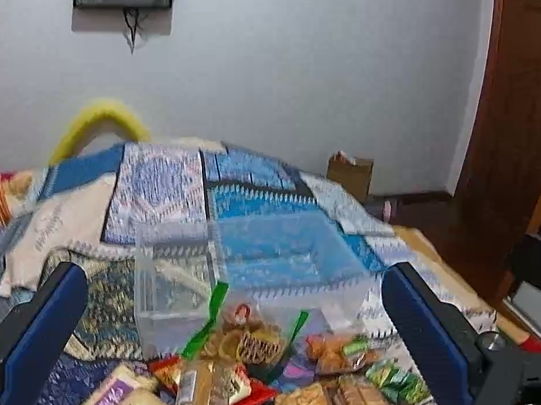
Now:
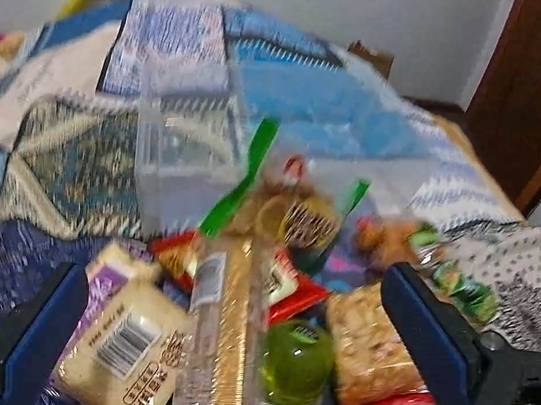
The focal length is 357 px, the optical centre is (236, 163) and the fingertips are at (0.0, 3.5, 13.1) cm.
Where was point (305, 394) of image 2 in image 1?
out of view
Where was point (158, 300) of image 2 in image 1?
[154, 401]
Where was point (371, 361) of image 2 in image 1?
out of view
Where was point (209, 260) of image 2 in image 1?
[187, 375]
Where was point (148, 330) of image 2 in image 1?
out of view
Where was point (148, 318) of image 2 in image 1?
out of view
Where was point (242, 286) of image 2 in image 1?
[206, 390]
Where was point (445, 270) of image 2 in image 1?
[380, 367]
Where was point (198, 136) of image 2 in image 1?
[184, 278]
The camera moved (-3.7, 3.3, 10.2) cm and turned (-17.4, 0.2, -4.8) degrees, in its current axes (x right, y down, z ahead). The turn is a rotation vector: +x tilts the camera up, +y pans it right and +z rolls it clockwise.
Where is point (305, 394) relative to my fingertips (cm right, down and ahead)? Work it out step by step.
Same point in image 1: out of view, so can't triangulate
Depth: about 15.5 cm
Right of the camera: about 3.6 cm
Down from the camera: about 12.1 cm
Offset = (right, down, depth) - fingertips = (3.6, 12.1, 15.5) - (0.0, 3.5, 13.1) = (3.6, 8.6, 2.4) cm
Would closing now pinch that exact spot? no
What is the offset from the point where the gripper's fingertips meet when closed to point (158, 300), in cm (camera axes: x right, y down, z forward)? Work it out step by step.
Same point in image 1: (154, 401)
Lens distortion: too large to triangulate
Depth: about 17.7 cm
Right of the camera: about -4.2 cm
Down from the camera: about 7.3 cm
Offset = (right, down, depth) - fingertips = (-4.2, 7.3, 17.7) - (0.0, 3.5, 13.1) = (-4.2, 3.8, 4.6) cm
Would closing now pinch that exact spot? no
